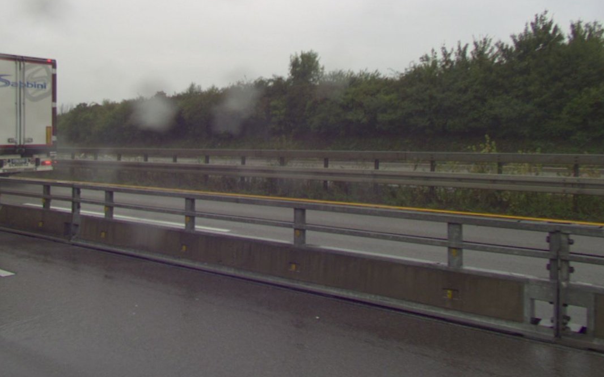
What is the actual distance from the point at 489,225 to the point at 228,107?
130ft

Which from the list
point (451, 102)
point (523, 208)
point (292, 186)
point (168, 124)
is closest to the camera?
point (523, 208)

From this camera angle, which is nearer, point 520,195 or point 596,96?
point 520,195

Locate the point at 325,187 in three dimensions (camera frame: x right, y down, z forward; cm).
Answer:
(54, -5, 1440)

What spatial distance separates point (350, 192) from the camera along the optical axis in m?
14.3

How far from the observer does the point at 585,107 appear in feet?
110

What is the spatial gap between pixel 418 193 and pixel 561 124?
24.0 meters

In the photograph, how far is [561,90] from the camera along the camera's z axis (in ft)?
112

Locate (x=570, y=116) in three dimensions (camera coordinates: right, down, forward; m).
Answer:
(14.58, -4.01, 33.80)

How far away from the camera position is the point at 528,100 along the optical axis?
3562cm

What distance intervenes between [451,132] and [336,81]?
1097 centimetres

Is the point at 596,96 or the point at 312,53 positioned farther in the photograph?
the point at 312,53

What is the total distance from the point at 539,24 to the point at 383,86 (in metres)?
10.6

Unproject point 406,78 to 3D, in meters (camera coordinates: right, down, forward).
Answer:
(7.22, -7.56, 41.08)

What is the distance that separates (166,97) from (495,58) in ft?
99.7

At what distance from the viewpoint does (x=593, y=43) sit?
35.8 metres

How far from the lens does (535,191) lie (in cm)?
1164

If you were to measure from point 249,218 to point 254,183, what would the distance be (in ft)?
18.0

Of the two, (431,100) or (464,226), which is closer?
(464,226)

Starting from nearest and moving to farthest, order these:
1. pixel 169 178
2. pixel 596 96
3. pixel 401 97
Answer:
1. pixel 169 178
2. pixel 596 96
3. pixel 401 97

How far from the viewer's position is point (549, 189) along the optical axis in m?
11.5

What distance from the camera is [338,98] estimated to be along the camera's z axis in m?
42.4

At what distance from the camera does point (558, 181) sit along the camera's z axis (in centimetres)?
1142
